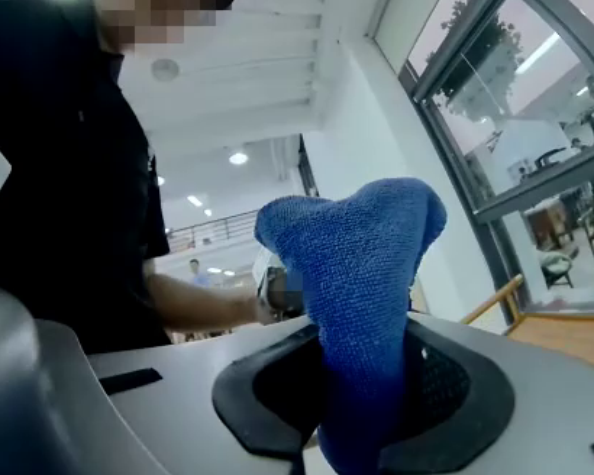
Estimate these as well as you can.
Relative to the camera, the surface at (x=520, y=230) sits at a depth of 89.6 cm.
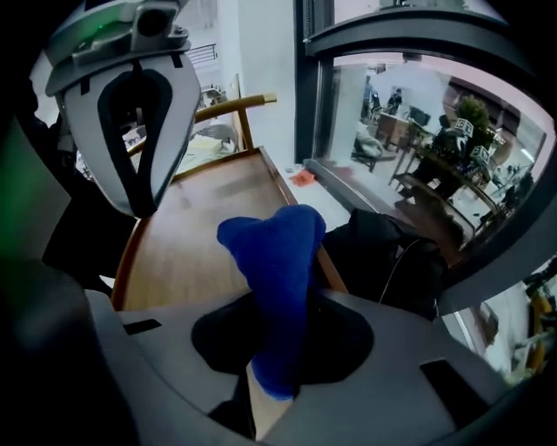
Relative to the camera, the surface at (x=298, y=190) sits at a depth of 66.9 cm.
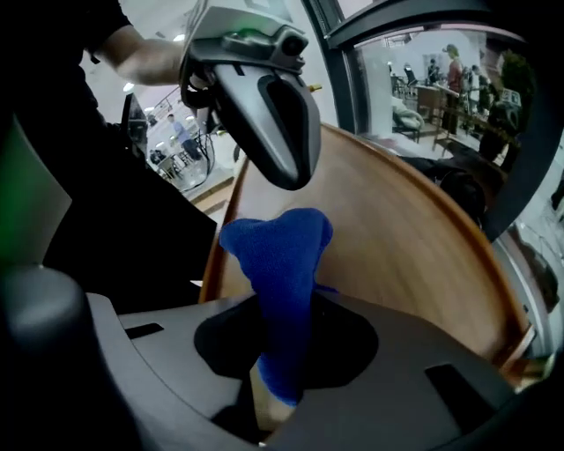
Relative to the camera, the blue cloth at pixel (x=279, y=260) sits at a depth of 9.1 cm.
